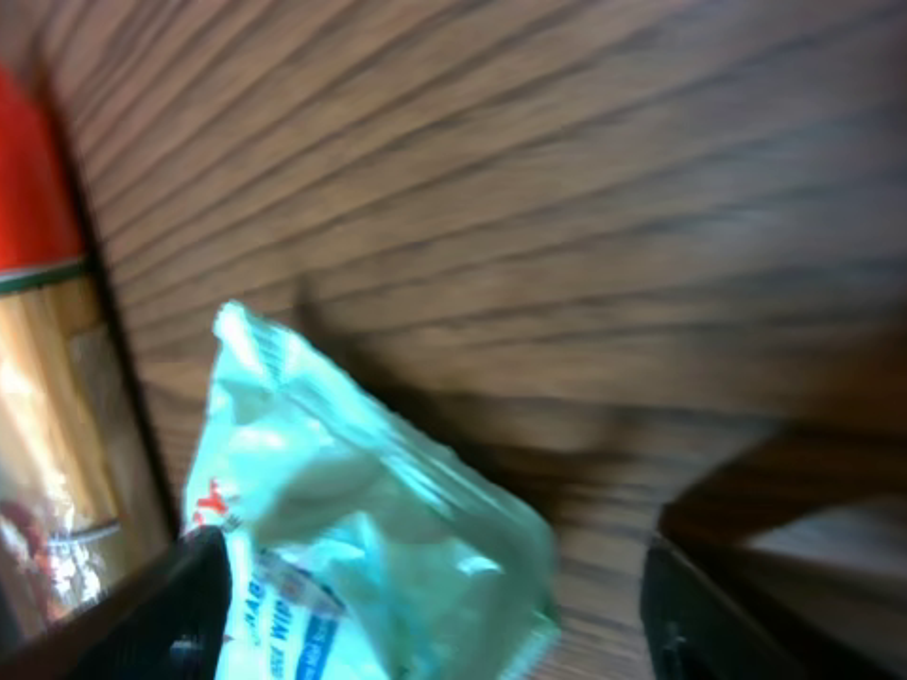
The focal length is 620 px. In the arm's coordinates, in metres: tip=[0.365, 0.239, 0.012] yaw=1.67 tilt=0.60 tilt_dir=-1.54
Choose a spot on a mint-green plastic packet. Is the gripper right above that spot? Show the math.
Mint-green plastic packet: pixel (392, 556)
Spot straight below the gripper: (449, 545)
Gap right in the picture ≈ -0.008 m
Gap up in the picture ≈ -0.002 m
Picture right, in the arm's axes = (cos(yaw), sin(yaw)) = (cos(1.67), sin(1.67)) = (-0.099, 0.995)
Picture up, in the arm's axes = (-sin(yaw), cos(yaw)) = (-0.995, -0.099)
Move = gap right × picture right + gap up × picture up = -0.008 × (-0.099, 0.995) + (-0.002) × (-0.995, -0.099) = (0.003, -0.008) m
Target = tip + move = (0.365, 0.239) + (0.003, -0.008) = (0.368, 0.231) m
Distance to move = √(0.003² + (-0.008)²) = 0.009 m
Lined up (within 0.02 m)? 0.009 < 0.02, so yes
